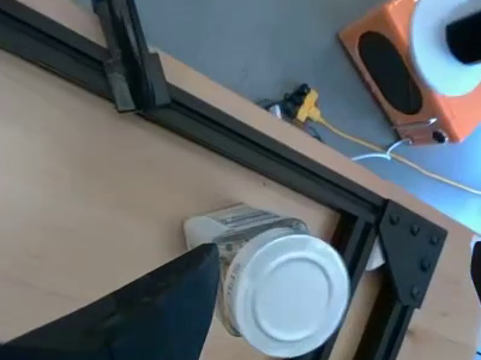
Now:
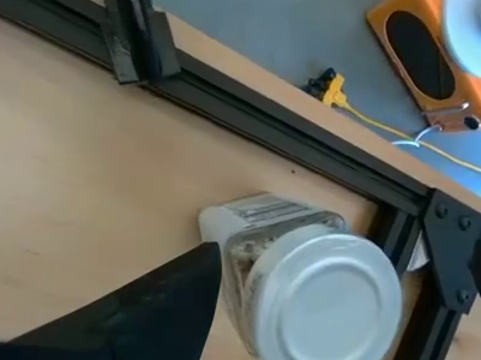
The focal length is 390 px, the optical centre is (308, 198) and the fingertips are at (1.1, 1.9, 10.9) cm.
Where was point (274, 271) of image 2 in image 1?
[248, 264]
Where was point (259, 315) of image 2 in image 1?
[237, 297]
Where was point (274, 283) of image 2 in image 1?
[248, 273]
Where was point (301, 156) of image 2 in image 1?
[272, 171]
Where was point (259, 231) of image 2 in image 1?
[238, 233]
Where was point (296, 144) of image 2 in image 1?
[268, 161]
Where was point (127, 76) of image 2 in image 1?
[126, 105]
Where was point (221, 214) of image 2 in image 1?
[204, 222]
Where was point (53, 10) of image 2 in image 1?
[62, 50]
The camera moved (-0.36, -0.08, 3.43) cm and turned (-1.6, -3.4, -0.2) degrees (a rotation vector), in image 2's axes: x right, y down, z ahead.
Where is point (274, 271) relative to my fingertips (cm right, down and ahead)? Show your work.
In image 1: (248, 264)
Lens distortion: small
Without the rotation = (248, 264) rotated by (1.6, 3.4, 0.2) degrees = (272, 252)
Shift in y = 252 - 271 = -19 px
Pixels from centre = 252 - 198 = 54 px
Depth = (focal length · move down - pixels from centre · move ahead) / shift = (390 · (-0.08) - 54 · 3.43) / (-19) = (-31.2 - 185.22) / (-19) = -216.42 / (-19) = 11.4 cm
Right of the camera = (x - centre x) · depth / focal length = (274 - 308) · 11.4 / 390 = -1.0 cm
Down from the camera = (y - centre y) · depth / focal length = (271 - 198) · 11.4 / 390 = 2.1 cm
Offset = (right, down, depth) - fingertips = (-1.0, 2.1, 11.4) - (1.1, 1.9, 10.9) = (-2.1, 0.2, 0.5) cm
Between the fingers? maybe
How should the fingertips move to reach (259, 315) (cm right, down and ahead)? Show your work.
In image 1: (237, 297)
Lens distortion: small
Without the rotation = (237, 297) rotated by (1.6, 3.4, 0.2) degrees = (261, 284)
Shift in y = 284 - 315 = -31 px
Pixels from centre = 284 - 198 = 86 px
Depth = (focal length · move down - pixels from centre · move ahead) / shift = (390 · (-0.08) - 86 · 3.43) / (-31) = (-31.2 - 294.98) / (-31) = -326.18 / (-31) = 10.5 cm
Right of the camera = (x - centre x) · depth / focal length = (259 - 308) · 10.5 / 390 = -1.3 cm
Down from the camera = (y - centre y) · depth / focal length = (315 - 198) · 10.5 / 390 = 3.1 cm
Offset = (right, down, depth) - fingertips = (-1.3, 3.1, 10.5) - (1.1, 1.9, 10.9) = (-2.4, 1.2, -0.4) cm
Between the fingers? maybe
